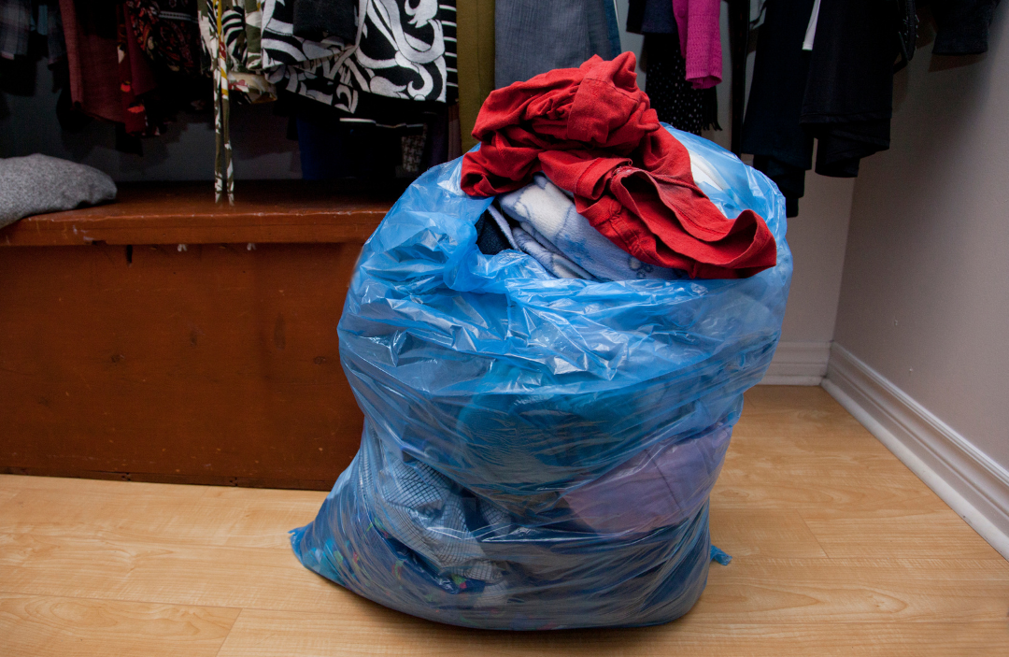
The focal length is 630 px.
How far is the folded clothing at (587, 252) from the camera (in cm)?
65.0
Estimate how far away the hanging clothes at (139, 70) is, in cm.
112.4
